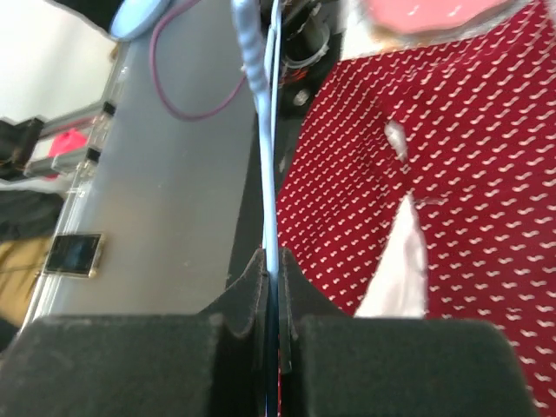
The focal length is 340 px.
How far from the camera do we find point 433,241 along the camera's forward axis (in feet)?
0.92

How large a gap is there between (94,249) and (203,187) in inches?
9.05

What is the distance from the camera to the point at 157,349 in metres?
0.03

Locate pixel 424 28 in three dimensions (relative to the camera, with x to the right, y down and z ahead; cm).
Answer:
(16.1, -20.3, 37.3)

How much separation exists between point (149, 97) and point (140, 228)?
27.8cm

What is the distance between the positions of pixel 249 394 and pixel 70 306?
61.5 centimetres

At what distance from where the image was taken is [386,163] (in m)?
0.32

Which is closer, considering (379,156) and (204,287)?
(379,156)

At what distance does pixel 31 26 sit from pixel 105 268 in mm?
1081

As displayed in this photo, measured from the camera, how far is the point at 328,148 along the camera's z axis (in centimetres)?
39.7

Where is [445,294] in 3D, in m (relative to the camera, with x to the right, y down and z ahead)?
(0.130, 0.063, 0.263)

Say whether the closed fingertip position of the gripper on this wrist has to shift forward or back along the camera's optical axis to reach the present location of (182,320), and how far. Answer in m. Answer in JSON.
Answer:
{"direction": "back", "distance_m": 0.115}

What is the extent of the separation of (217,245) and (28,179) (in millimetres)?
676

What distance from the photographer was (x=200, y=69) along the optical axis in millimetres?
599

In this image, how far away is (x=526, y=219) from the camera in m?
0.24

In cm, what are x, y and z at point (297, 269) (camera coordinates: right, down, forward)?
(0.6, 1.9, 11.3)

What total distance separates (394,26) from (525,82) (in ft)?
0.62

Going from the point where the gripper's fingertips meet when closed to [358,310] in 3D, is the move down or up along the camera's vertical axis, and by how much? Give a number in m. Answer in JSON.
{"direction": "down", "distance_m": 0.062}

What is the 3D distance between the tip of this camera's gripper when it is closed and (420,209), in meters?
0.18

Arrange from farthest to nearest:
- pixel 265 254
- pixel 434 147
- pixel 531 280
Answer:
pixel 434 147, pixel 531 280, pixel 265 254

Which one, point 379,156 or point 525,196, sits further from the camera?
point 379,156

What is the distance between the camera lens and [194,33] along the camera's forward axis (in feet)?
2.14

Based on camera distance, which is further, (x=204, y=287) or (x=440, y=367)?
(x=204, y=287)

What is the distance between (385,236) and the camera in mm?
309

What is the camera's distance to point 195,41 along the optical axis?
0.64 metres

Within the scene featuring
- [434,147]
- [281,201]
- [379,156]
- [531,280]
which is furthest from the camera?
[281,201]

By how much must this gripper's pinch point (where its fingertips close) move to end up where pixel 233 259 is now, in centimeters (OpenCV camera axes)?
(-5.4, 3.8, 27.0)
